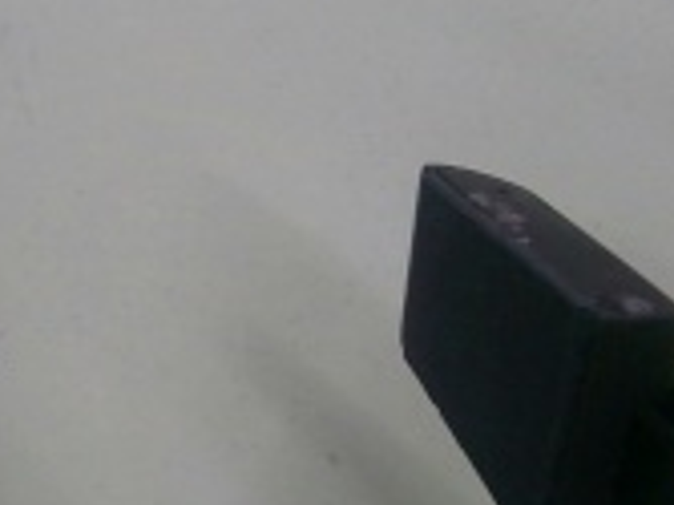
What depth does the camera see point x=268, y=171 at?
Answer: 176 mm.
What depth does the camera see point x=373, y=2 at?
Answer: 195 mm.
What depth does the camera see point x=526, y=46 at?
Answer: 183 mm.
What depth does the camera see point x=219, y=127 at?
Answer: 183 mm.
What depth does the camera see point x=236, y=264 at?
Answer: 166 mm.
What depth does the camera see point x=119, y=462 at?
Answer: 149 mm.
